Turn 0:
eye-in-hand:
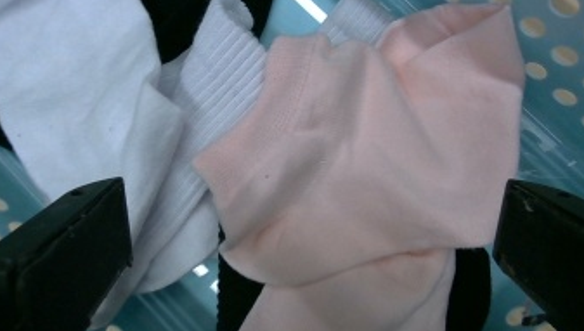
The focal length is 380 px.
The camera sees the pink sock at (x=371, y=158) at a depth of thirteen centimetres.
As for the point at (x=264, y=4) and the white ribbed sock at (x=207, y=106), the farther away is the point at (x=264, y=4).
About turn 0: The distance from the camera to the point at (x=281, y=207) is thirteen centimetres.
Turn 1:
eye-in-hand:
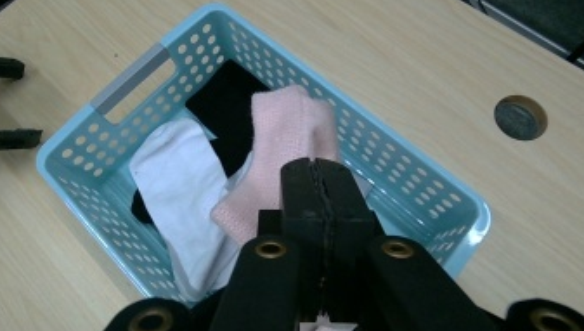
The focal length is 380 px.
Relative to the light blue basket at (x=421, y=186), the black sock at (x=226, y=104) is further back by eight centimetres.
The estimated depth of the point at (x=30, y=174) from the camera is thirty-eight centimetres.
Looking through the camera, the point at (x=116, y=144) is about thirty-five centimetres away.
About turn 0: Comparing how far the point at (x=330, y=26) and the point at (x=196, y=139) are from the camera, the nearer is the point at (x=196, y=139).
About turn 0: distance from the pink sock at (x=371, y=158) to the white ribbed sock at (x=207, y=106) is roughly six centimetres
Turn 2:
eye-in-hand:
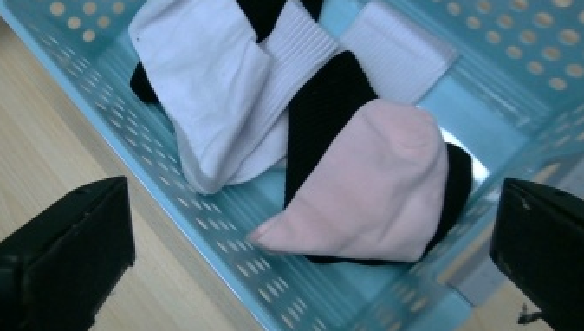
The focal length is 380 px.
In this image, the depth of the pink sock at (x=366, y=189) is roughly twenty centimetres.
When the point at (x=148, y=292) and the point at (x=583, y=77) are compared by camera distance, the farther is the point at (x=148, y=292).
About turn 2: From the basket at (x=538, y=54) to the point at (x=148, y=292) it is twenty-eight centimetres.
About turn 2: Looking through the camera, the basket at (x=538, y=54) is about twenty-two centimetres away.
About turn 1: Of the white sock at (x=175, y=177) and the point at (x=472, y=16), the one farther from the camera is the point at (x=472, y=16).
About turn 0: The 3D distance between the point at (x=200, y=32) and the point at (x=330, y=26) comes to six centimetres.
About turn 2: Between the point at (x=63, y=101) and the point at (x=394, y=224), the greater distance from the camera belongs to the point at (x=63, y=101).
